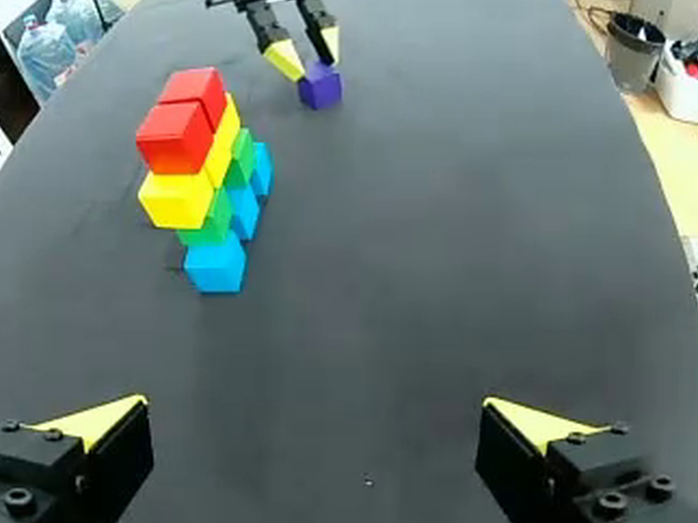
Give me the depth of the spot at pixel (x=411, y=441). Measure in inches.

Roughly 9.4 in from the viewpoint.

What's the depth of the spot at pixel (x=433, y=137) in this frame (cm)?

37.0 cm from the camera.

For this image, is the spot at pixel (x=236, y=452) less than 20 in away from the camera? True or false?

True

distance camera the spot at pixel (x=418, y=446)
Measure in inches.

9.3 in or so.

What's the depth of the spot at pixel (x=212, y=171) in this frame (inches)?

Looks like 10.2 in.

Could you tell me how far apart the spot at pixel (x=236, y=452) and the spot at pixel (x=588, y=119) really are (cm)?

Around 40.2 cm, point to point.

